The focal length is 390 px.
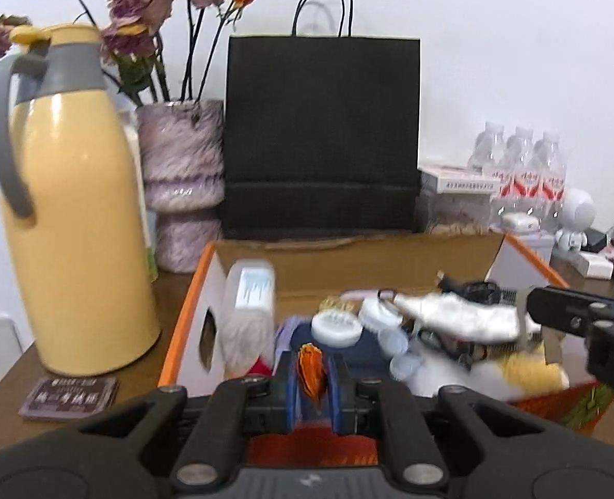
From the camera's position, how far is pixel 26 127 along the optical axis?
236mm

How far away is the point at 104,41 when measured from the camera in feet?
1.13

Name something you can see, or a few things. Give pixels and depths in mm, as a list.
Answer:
- tabletop (1,394): 259 mm
- yellow thermos (74,208): 263 mm
- cardboard box (363,260): 396 mm
- white packet (461,317): 240 mm

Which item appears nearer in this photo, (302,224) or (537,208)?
(302,224)

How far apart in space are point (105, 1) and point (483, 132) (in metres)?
0.67

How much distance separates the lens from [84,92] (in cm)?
26.3

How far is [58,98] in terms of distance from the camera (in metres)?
0.24

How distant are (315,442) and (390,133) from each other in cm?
39.8

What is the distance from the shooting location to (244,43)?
17.41 inches

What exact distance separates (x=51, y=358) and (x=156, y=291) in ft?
0.64

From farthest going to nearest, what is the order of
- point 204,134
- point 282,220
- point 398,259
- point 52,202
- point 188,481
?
point 282,220
point 204,134
point 398,259
point 52,202
point 188,481

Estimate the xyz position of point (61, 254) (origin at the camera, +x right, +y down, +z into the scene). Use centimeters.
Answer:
(-19.9, 0.2, 26.5)

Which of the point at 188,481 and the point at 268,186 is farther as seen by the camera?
the point at 268,186

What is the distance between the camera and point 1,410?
24.0 centimetres

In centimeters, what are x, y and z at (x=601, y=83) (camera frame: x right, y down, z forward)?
(58.0, -34.1, 54.1)

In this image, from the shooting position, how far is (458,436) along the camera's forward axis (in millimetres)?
75

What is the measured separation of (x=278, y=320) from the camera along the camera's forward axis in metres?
0.37

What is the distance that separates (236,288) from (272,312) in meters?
0.04
